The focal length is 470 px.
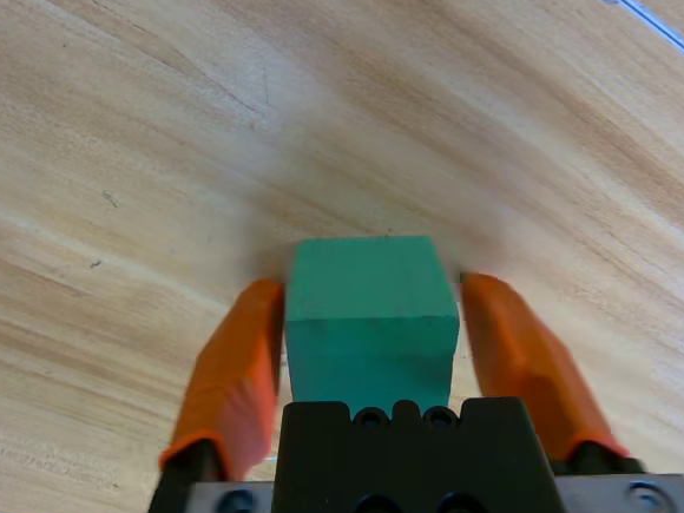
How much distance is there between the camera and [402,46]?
0.115 metres

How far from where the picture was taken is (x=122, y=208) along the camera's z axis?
13.5 centimetres

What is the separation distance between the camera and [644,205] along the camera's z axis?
0.136 metres

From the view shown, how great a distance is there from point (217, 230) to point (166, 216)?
0.015m

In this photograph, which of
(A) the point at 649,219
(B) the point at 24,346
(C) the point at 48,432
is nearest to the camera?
(A) the point at 649,219

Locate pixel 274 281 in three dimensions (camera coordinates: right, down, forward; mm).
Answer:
(-21, 8, 147)

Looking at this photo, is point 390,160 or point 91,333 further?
point 91,333

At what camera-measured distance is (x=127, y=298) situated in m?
0.150

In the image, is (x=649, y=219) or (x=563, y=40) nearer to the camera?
(x=563, y=40)

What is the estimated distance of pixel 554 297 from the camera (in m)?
0.152

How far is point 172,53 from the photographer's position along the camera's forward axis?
115 millimetres

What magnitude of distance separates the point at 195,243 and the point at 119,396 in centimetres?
7.5

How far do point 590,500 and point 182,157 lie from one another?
0.119 m

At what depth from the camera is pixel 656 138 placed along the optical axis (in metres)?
0.126

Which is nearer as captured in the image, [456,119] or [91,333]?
[456,119]

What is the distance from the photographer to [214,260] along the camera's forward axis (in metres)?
0.143

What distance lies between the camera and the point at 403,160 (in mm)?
129

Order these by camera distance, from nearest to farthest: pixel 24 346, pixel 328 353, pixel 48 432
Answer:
pixel 328 353
pixel 24 346
pixel 48 432

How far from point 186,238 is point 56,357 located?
71 millimetres

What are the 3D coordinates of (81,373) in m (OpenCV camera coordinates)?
(-0.094, 0.042, 0.166)

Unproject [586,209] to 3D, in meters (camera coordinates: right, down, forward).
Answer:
(0.072, -0.014, 0.136)

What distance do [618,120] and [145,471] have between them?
214mm

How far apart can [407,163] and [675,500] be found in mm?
93
